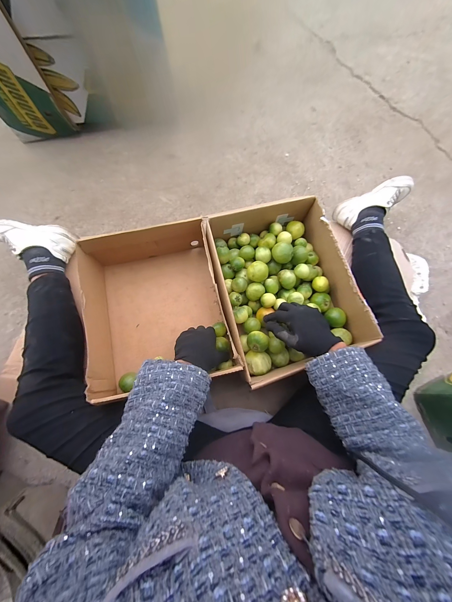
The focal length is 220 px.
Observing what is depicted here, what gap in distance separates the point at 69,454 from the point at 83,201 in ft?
2.41

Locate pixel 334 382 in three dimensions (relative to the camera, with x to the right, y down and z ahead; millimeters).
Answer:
(174, 130, 358)

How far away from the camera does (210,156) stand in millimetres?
842

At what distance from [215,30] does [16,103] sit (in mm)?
1092

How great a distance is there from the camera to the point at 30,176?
0.78 m

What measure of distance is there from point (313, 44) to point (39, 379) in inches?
68.98

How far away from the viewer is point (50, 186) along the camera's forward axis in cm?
77.1

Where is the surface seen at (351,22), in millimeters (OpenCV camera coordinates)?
(638, -1423, 1142)

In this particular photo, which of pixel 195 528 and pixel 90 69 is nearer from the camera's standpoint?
pixel 195 528

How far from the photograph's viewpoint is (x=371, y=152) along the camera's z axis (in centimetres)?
86.4

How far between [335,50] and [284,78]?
28.8 centimetres

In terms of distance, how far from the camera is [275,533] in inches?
7.44

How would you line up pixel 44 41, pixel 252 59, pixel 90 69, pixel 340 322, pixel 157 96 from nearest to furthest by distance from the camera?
1. pixel 340 322
2. pixel 44 41
3. pixel 90 69
4. pixel 157 96
5. pixel 252 59

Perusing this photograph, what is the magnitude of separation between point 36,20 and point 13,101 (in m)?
0.22

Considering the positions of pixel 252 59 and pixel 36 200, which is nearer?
pixel 36 200

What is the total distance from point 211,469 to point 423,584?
0.21 metres

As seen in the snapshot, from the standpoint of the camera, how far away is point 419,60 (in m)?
1.02

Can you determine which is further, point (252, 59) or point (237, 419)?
point (252, 59)

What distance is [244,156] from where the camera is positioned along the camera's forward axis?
850mm

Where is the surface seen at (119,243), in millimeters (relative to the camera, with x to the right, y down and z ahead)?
(-245, -133, 517)

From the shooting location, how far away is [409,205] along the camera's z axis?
79.6 cm

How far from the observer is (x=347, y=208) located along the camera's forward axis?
2.164 ft

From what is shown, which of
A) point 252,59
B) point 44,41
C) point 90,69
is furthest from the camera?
point 252,59
